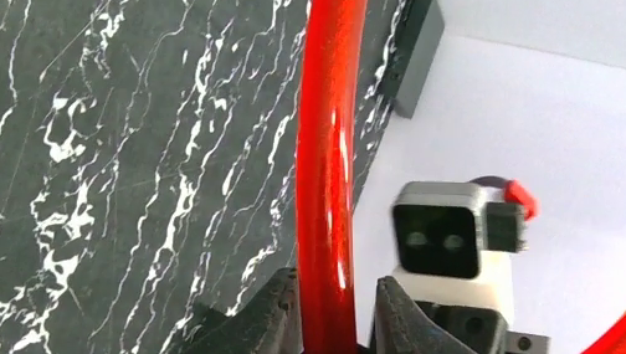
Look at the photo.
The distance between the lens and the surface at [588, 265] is 72.1 cm.
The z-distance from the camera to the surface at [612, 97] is 76.1 cm.
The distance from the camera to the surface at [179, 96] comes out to 42.0 cm.
